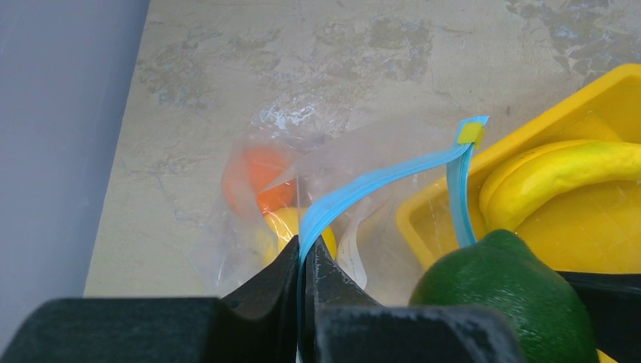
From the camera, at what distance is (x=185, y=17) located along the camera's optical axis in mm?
450

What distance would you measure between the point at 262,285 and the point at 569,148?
0.923 ft

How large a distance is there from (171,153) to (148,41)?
17.7cm

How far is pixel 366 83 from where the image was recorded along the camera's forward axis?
37.8 cm

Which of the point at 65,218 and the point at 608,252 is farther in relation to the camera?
the point at 65,218

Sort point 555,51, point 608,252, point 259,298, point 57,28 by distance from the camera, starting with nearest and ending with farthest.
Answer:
point 259,298 < point 608,252 < point 555,51 < point 57,28

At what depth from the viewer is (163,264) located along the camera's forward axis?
0.377 m

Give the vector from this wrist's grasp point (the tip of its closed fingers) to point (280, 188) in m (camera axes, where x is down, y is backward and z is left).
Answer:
(-0.020, -0.208, 0.041)

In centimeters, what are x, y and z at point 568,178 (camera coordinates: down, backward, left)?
(-0.4, -25.2, -19.1)

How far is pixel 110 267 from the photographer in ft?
1.279

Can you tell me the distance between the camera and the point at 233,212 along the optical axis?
0.372m

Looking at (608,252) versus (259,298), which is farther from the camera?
(608,252)

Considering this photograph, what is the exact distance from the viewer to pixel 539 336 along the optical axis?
96mm

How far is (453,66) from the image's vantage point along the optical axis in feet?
1.191

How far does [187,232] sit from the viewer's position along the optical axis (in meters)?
0.380

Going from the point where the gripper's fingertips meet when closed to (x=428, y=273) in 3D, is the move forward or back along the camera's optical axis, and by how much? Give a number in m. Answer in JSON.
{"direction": "back", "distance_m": 0.022}

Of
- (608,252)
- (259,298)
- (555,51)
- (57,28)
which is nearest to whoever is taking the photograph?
(259,298)

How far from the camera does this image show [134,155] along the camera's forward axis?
16.39 inches

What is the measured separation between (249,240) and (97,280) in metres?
0.201

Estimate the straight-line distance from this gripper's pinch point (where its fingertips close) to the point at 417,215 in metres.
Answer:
0.163

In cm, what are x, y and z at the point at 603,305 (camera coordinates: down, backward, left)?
(4.5, -11.8, -10.3)

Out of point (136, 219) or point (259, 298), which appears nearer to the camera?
point (259, 298)

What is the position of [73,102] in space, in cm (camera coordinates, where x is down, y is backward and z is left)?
(-10.1, -39.5, 31.0)

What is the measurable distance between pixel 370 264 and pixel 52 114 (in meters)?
0.401

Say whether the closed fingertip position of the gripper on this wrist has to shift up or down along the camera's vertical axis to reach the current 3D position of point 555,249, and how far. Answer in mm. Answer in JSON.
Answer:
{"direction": "down", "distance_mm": 37}

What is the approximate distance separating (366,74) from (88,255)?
41.9cm

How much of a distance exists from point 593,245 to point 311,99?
1.057 feet
